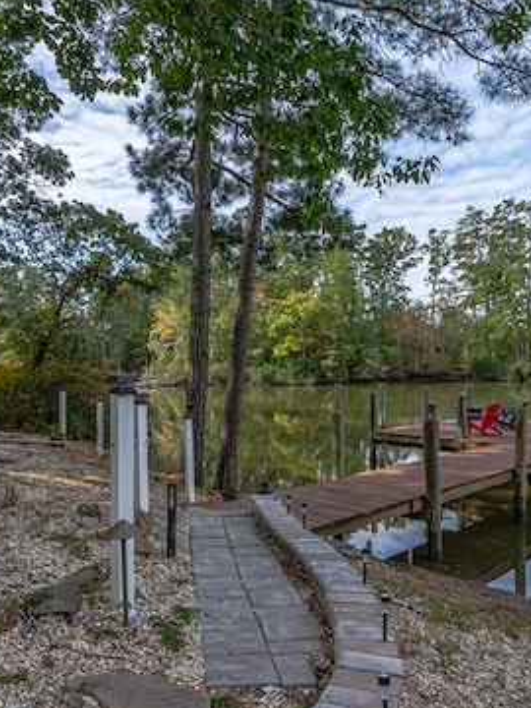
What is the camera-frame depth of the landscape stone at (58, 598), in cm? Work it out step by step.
Opposite edges: (26, 601), (82, 599)
Physical size across the view ≈ 26.0 cm
Size in the image = sqrt((82 - 26)^2 + (601 - 599)^2) = 56 px
Focal length ≈ 560 px
Depth = focal length * physical size / size in the image = 560 * 26.0 / 56 = 260.0 cm
